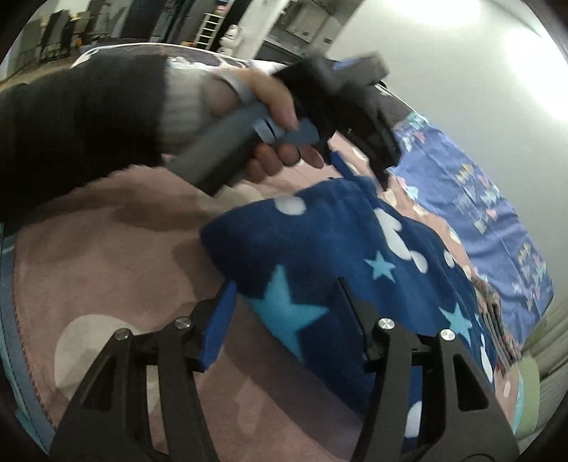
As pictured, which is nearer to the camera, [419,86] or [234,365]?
[234,365]

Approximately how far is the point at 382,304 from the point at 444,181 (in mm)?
1094

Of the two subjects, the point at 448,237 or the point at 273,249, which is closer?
the point at 273,249

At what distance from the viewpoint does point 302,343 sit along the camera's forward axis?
114 mm

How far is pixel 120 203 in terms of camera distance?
0.502 feet

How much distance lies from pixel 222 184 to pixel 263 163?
34 millimetres

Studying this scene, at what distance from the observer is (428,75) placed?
934mm

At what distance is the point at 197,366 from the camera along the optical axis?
2.33 inches

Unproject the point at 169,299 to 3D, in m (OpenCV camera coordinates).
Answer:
(-0.078, 0.050, 0.127)

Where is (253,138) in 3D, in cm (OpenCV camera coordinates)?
(-2.2, -6.1, 14.5)

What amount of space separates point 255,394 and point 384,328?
95 millimetres

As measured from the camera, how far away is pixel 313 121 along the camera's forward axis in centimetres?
15.0

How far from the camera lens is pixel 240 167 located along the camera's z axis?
154 mm

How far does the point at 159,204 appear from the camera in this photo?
175 millimetres

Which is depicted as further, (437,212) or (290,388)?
(437,212)

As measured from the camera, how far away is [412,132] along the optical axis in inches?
38.75

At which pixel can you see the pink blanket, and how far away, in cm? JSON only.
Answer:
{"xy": [106, 249], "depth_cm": 12.3}

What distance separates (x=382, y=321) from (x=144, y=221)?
0.180 metres
